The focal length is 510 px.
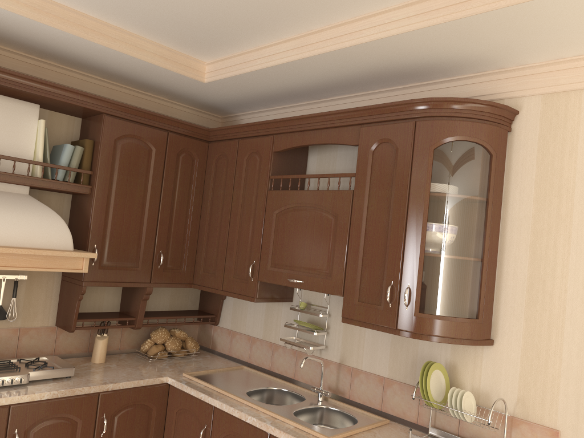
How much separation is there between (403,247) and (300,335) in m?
1.03

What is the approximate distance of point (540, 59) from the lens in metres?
2.09

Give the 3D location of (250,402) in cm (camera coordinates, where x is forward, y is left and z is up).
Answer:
(244, 20, -89)

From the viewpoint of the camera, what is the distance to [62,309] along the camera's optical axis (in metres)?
2.88

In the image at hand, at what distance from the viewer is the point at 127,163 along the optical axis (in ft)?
9.46

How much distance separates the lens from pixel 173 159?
3.09 metres

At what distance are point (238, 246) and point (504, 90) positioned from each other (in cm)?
163

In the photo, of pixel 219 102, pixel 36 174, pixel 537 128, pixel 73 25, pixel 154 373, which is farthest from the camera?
pixel 219 102

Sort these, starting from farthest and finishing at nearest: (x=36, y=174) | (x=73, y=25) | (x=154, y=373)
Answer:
(x=154, y=373), (x=36, y=174), (x=73, y=25)

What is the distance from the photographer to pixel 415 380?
2.41 metres

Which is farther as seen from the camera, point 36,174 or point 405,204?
point 36,174

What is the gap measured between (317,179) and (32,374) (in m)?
1.80

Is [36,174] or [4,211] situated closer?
[4,211]

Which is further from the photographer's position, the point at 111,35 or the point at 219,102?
the point at 219,102

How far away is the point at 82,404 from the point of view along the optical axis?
96.1 inches

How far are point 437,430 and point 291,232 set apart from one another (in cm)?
116

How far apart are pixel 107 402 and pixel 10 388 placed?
1.46ft

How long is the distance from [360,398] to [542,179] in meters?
1.38

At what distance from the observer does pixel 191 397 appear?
8.62 ft

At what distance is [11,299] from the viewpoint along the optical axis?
2750 millimetres

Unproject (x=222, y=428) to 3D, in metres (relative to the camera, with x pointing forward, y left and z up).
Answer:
(2.43, 0.34, -1.01)

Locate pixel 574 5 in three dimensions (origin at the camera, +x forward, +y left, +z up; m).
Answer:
(1.65, -0.92, 0.70)

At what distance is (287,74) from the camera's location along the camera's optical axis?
2.61 m
